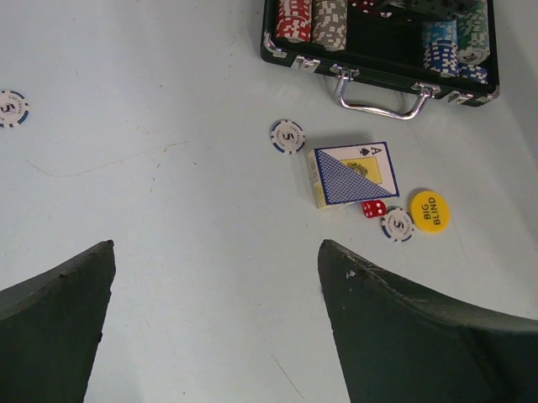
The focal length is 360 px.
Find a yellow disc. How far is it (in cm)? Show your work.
Pixel: (429, 211)
Endpoints: (420, 192), (439, 231)
Apparent size = √((439 − 420)² + (231 − 192)²) = 43 px
Actual size ≈ 5.0 cm
Distance = focal length × actual size / apparent size = 360 × 5.0 / 43 = 41.9 cm
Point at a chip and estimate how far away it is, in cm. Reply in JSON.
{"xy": [7, 104], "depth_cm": 36.7}
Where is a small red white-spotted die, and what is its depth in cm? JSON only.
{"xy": [372, 206], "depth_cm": 40.9}
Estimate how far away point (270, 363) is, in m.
0.358
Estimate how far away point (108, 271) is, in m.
0.141
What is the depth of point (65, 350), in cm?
10.1
